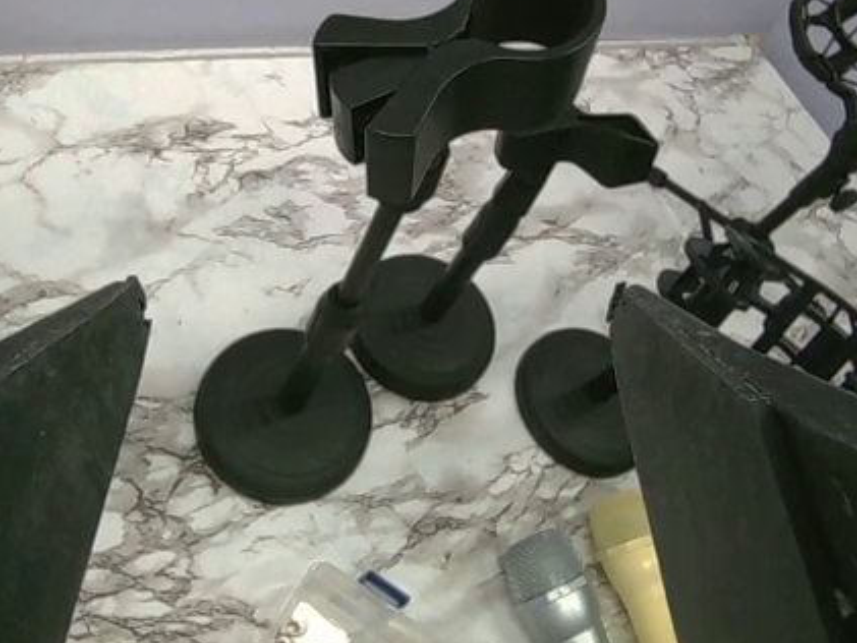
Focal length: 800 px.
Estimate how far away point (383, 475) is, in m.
0.494
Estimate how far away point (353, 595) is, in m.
0.446
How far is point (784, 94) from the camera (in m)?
0.918
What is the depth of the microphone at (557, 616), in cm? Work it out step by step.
True size ~ 4.3 cm
Endpoints: (525, 629), (595, 601)
Size in pixels = sqrt((595 - 525)**2 + (629 - 601)**2) = 75 px
Distance = focal length * true size / size in pixels = 800 * 4.3 / 75 = 45.9 cm
